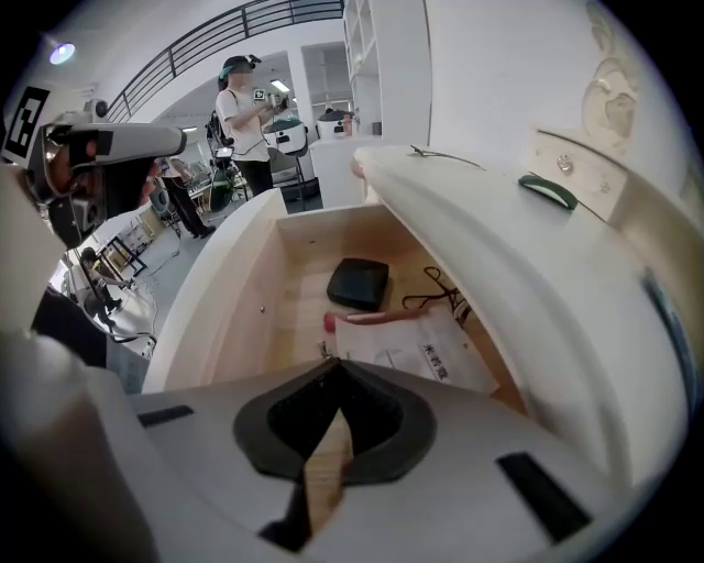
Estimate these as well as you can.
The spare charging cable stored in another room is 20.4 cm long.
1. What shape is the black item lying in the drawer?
It is roughly square with rounded corners.
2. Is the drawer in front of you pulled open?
Yes, it's open.
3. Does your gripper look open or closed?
Your gripper looks closed, with its jaws holding a wooden-looking piece.
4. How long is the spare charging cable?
20.4 cm
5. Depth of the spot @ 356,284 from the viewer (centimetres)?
19.4
